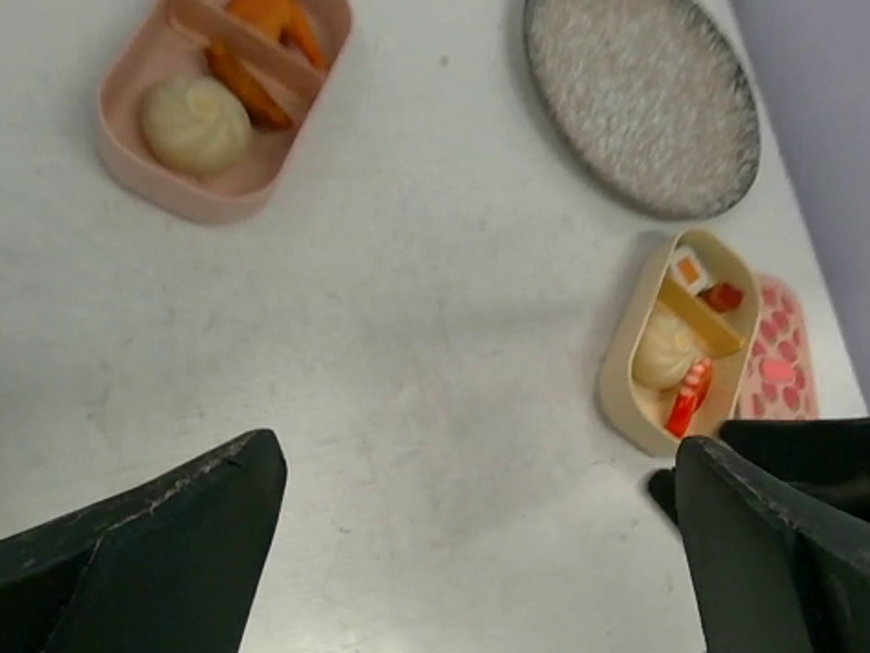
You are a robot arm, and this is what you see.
Query: Figure out whether the pink plastic tray seen at (202, 208) lies left or right of the hand.
Result: left
Query: How far forward, along the gripper's axis, is the pink plastic tray seen at (202, 208) from the tips of the jaws?
Result: about 24 centimetres
